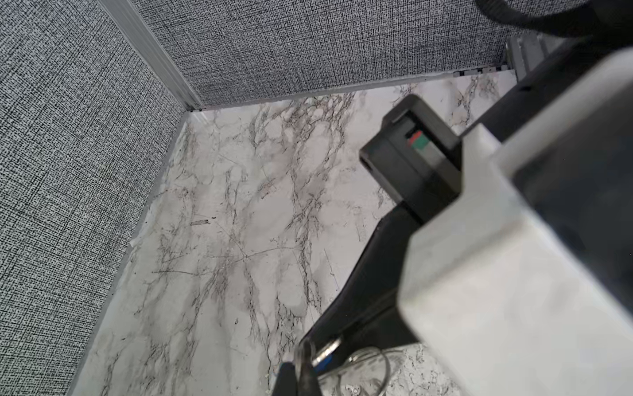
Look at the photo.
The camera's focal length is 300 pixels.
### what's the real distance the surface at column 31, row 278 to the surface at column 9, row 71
about 31.0 cm

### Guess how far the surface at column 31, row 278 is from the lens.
about 45.2 cm

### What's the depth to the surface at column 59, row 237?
about 49.4 cm

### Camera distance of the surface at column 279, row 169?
about 58.2 cm

